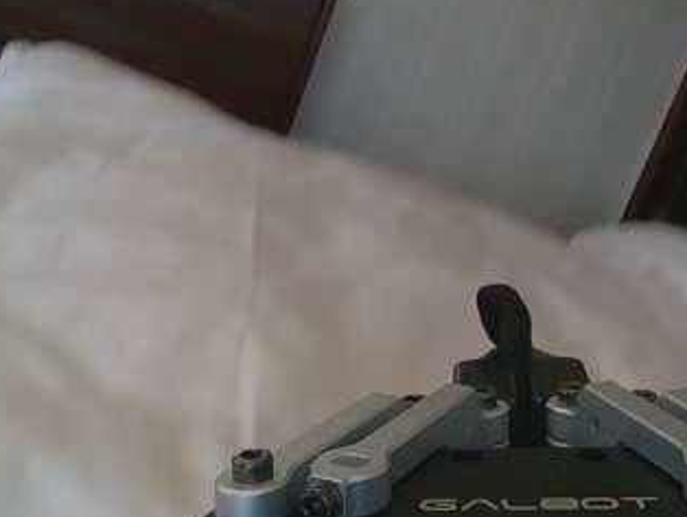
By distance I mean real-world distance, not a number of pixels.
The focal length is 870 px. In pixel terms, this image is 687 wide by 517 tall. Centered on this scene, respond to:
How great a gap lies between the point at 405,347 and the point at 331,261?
16.3 cm

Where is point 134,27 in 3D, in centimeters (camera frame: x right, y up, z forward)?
(-64.2, 72.1, 274.2)

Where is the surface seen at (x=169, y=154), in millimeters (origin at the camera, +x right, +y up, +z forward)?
(-200, 124, 1045)

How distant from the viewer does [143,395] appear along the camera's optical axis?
562 mm

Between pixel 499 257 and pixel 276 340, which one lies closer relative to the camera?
pixel 276 340

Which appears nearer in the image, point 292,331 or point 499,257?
point 292,331

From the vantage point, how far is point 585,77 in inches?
136.89

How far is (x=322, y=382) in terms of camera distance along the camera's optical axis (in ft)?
2.13

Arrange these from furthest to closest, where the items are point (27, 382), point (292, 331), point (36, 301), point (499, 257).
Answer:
1. point (499, 257)
2. point (292, 331)
3. point (36, 301)
4. point (27, 382)

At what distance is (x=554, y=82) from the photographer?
346.5 centimetres

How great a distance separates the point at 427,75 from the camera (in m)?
3.39

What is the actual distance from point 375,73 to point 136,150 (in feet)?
8.02

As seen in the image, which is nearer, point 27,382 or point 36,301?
point 27,382

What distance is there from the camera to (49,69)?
1.25m

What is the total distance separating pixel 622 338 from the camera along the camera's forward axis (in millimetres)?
998

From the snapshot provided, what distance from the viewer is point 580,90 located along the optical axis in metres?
3.49

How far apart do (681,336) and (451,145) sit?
7.957ft

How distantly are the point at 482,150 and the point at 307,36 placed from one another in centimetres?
103.3

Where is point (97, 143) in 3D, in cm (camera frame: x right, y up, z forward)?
(-27.2, 13.1, 100.9)

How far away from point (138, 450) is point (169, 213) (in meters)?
0.39

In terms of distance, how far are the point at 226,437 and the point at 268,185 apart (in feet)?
1.83

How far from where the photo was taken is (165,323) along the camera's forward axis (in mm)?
658

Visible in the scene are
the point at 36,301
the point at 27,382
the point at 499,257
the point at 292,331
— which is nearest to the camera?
the point at 27,382
